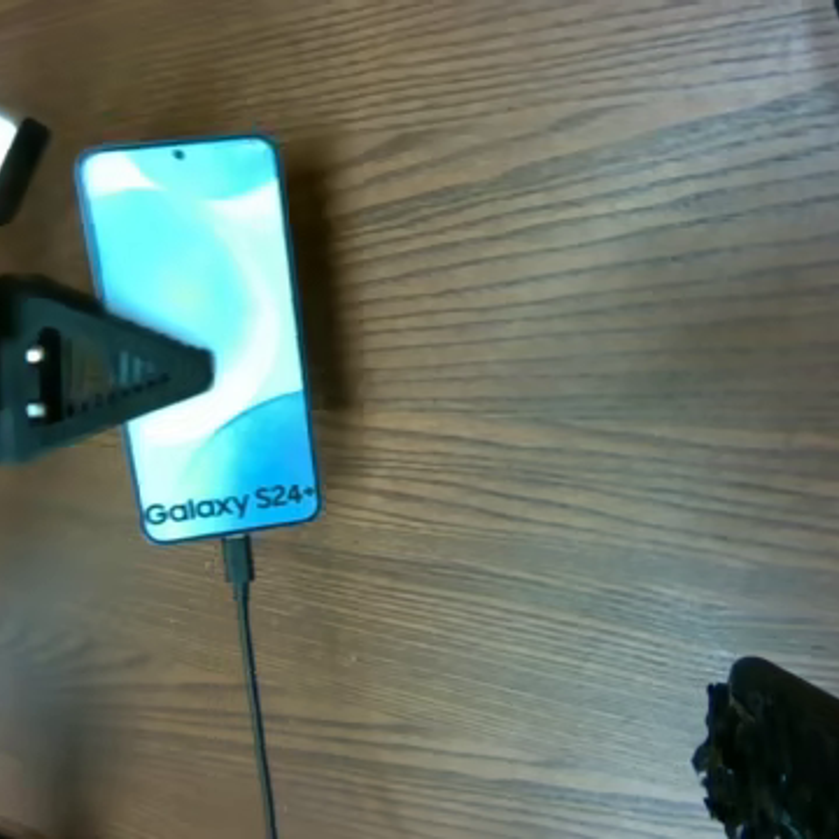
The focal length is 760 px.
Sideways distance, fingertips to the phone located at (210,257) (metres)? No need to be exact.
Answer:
My estimate is 0.06 m left.
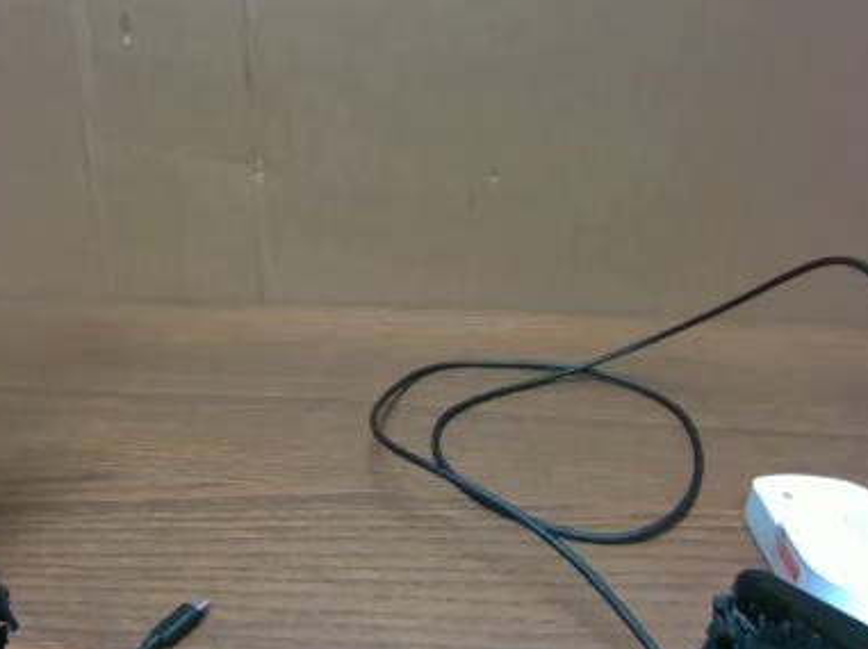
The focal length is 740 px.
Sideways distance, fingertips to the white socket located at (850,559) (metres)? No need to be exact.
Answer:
My estimate is 0.19 m right.
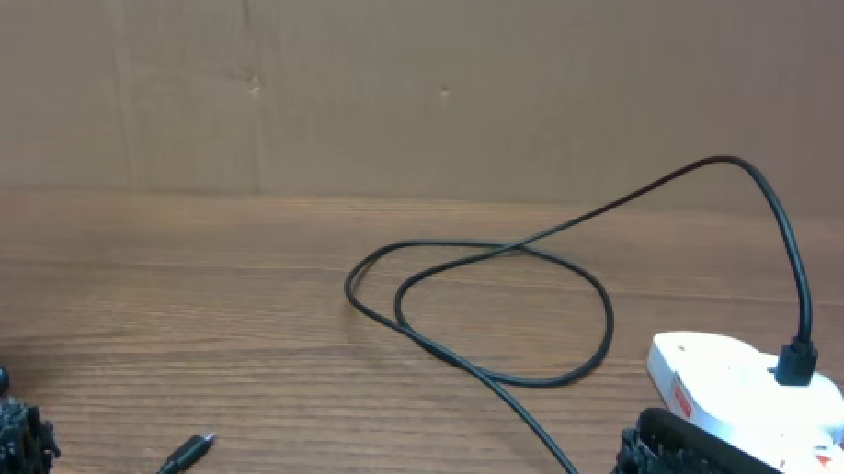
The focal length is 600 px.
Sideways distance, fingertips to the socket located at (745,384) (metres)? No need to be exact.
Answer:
My estimate is 0.21 m right.
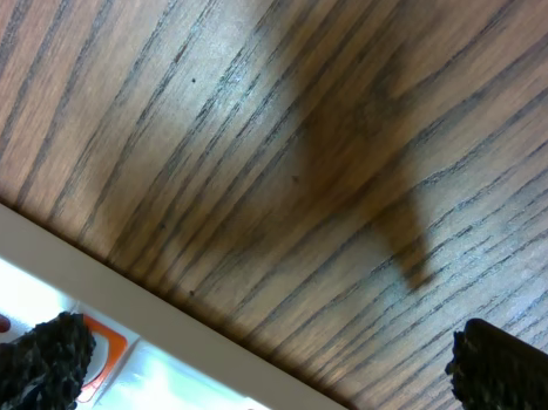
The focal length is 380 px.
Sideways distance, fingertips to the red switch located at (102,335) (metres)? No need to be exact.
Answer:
My estimate is 0.05 m left.
